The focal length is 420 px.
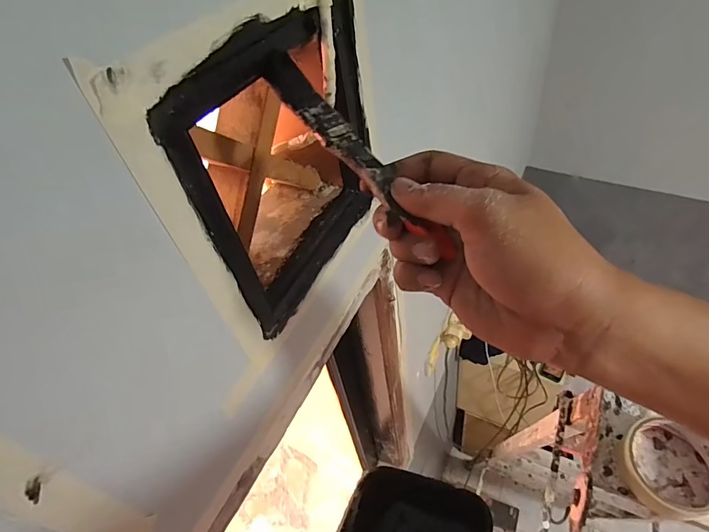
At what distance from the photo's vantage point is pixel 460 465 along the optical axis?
2124 millimetres

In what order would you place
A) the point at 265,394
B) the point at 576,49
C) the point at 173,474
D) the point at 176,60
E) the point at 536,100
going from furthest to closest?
the point at 536,100
the point at 576,49
the point at 265,394
the point at 173,474
the point at 176,60

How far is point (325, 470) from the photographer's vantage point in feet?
6.902

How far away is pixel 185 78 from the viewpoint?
0.227 m

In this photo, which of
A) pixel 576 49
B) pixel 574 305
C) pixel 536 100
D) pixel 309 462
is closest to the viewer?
pixel 574 305

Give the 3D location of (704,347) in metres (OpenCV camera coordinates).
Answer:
(0.164, 0.038, 0.186)

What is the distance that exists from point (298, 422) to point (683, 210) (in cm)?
202.5

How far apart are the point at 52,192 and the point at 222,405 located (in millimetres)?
184

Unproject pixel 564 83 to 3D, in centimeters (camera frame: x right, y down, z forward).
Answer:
(87.8, -75.9, 169.1)

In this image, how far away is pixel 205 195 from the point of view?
0.267m

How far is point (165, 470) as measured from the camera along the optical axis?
0.293 metres

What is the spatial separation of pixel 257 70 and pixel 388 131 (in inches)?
14.78

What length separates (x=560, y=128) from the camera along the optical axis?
1822mm

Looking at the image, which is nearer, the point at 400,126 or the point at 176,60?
the point at 176,60

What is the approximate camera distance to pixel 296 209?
43.5cm

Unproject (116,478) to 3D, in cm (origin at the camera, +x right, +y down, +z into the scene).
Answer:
(-14.0, 12.6, 25.9)

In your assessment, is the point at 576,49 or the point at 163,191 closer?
the point at 163,191

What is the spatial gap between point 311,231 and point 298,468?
1914mm

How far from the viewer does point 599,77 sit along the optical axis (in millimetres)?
1605

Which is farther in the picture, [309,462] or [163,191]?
[309,462]

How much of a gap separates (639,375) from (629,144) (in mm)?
1916

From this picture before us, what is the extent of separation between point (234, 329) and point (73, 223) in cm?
12.5

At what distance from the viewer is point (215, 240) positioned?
11.05 inches
